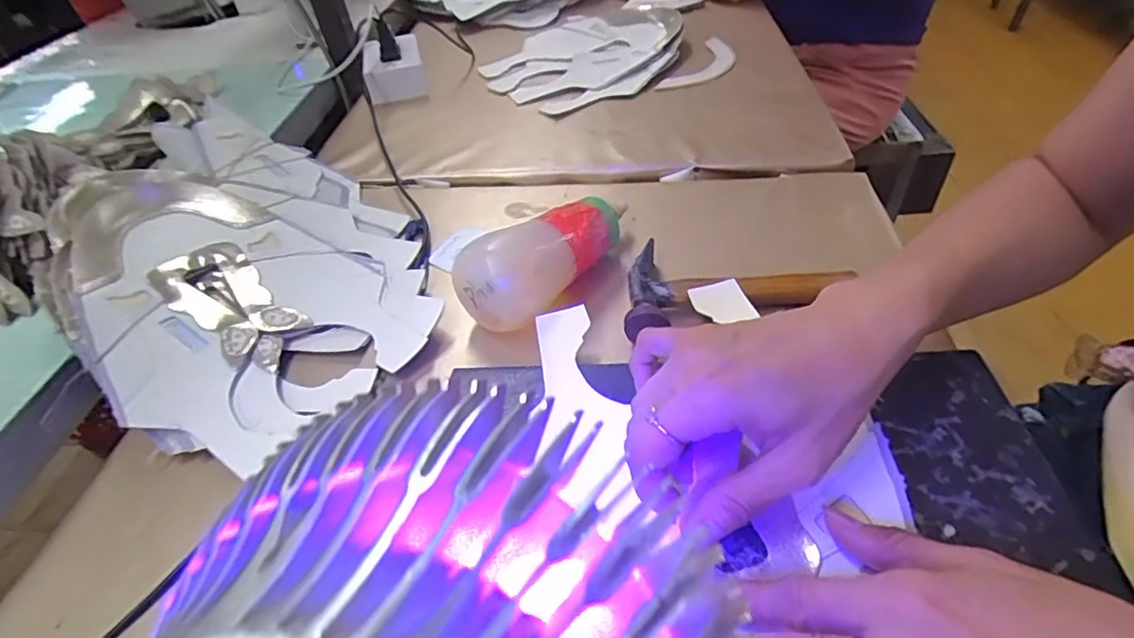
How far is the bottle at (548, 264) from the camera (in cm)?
40.1
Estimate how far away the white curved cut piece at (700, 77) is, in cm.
67.4
